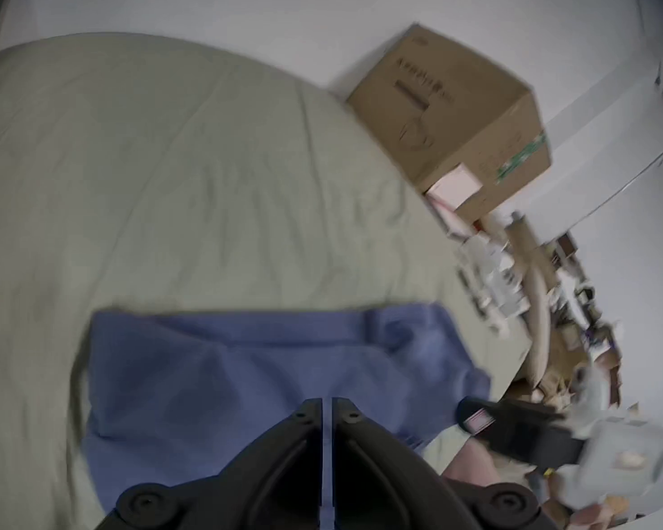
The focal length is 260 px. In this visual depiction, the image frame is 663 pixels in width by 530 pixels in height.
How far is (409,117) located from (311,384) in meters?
0.876

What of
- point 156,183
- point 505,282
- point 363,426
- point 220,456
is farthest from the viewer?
point 505,282

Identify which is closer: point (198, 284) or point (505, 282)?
point (198, 284)

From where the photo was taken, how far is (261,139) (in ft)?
1.251

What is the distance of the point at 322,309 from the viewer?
254 millimetres

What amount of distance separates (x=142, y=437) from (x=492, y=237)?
1269mm

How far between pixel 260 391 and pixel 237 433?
36 mm

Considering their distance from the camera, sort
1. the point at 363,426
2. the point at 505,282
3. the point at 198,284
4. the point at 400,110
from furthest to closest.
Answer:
the point at 400,110
the point at 505,282
the point at 198,284
the point at 363,426

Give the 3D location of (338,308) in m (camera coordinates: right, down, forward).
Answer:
(0.007, 0.046, 0.268)

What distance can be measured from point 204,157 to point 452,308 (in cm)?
46.4

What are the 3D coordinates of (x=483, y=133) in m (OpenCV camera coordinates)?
(0.422, -0.383, 0.585)

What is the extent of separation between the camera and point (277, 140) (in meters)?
0.409

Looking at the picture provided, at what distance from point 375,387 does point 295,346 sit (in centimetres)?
9.1

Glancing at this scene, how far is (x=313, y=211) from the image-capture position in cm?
34.3

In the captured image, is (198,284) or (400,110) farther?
(400,110)

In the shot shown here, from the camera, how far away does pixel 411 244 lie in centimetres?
47.1

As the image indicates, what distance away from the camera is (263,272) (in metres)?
0.238

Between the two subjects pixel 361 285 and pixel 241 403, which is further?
pixel 361 285

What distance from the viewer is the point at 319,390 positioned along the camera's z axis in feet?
0.632

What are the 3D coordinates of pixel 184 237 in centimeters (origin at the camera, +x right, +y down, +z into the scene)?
(-13.3, -2.8, 20.8)

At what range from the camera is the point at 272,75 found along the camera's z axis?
0.680m

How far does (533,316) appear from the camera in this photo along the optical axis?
77.6 centimetres

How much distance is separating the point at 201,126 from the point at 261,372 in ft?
1.151
